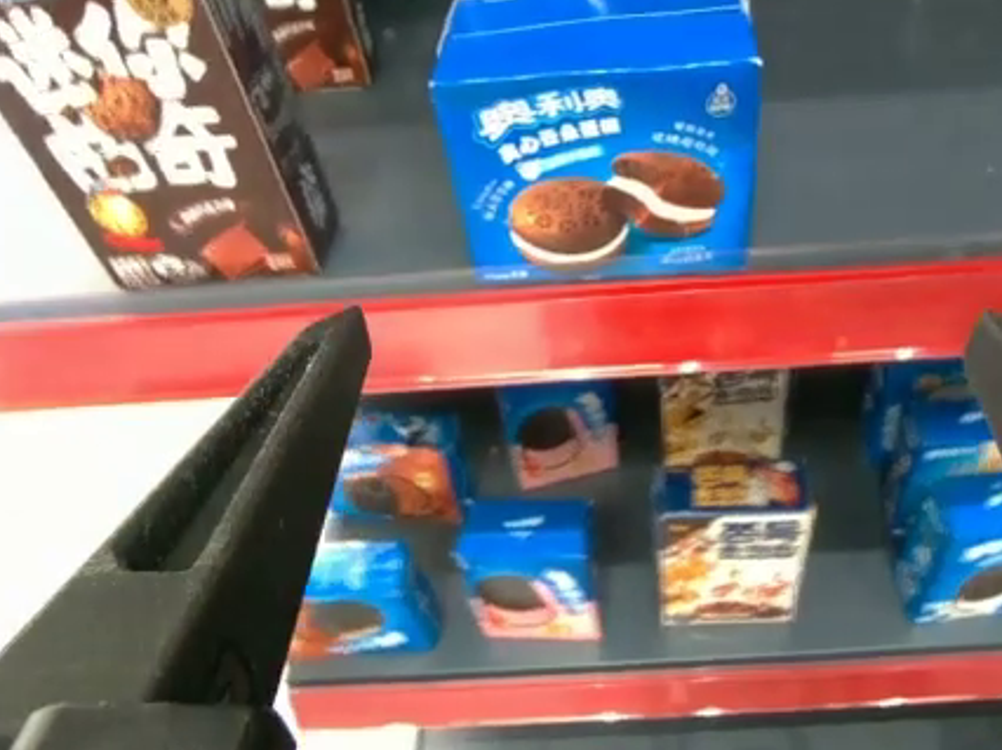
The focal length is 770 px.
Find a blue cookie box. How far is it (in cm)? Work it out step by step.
Position in the image: (631, 55)
Opposite edges: (442, 137), (757, 124)
Size in pixels = √((757 − 442)² + (137 − 124)²) = 315 px
Physical size ≈ 11.2 cm
Depth = focal length × physical size / size in pixels = 770 × 11.2 / 315 = 27.4 cm
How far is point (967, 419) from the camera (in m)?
0.596
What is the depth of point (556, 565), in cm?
56.7
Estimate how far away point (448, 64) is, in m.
0.268
